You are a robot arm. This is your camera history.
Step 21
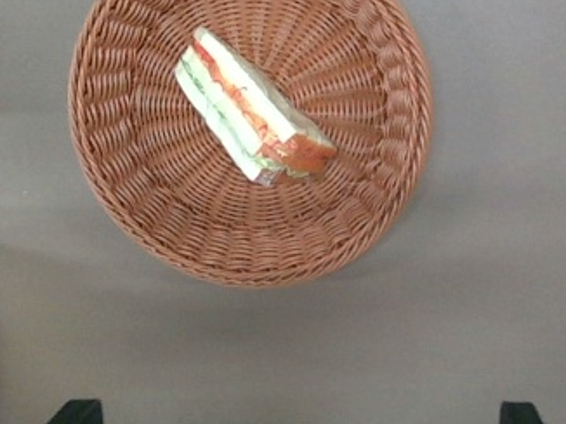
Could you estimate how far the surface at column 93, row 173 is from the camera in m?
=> 0.574 metres
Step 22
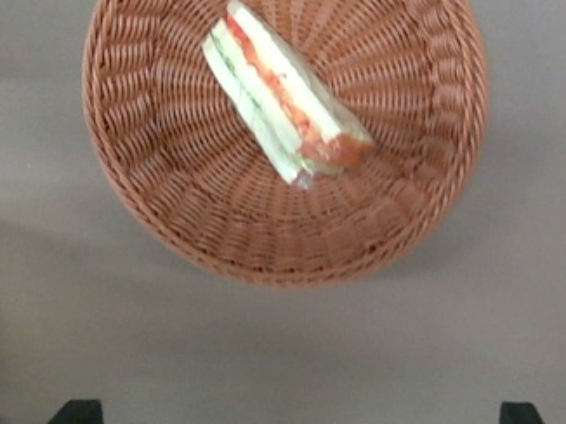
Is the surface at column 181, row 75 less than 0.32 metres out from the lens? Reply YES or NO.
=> NO
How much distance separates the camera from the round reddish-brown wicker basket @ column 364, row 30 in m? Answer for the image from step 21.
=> 0.553 metres
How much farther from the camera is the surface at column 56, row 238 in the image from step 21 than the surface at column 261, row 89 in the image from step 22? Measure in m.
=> 0.201 metres
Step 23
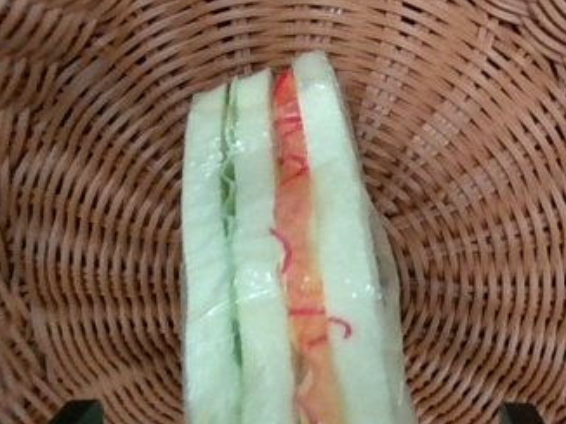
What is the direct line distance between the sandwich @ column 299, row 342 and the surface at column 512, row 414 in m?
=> 0.051 metres
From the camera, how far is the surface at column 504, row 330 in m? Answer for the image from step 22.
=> 0.582 metres
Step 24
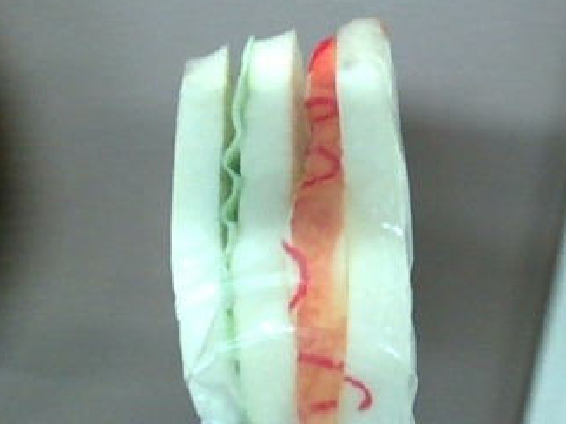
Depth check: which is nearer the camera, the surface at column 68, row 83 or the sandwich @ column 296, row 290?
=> the sandwich @ column 296, row 290
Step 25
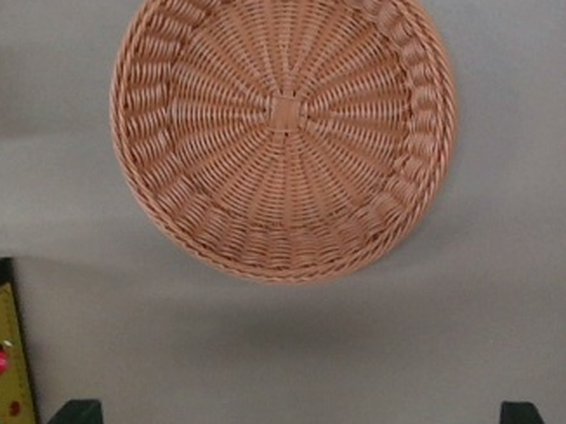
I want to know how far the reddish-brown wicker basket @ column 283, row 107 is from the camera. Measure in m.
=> 0.609 metres
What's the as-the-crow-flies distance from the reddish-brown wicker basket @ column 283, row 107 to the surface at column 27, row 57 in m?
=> 0.242 metres
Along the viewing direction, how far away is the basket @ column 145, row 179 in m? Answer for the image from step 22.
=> 0.537 metres
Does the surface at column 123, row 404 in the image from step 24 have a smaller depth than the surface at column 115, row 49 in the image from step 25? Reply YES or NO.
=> YES
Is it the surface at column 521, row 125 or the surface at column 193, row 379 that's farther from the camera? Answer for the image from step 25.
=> the surface at column 193, row 379
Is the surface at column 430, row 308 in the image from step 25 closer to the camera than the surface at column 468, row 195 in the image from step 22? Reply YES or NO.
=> NO
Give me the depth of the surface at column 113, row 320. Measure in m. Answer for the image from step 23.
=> 0.257 metres
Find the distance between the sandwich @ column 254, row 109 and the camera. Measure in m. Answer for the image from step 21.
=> 0.493 metres
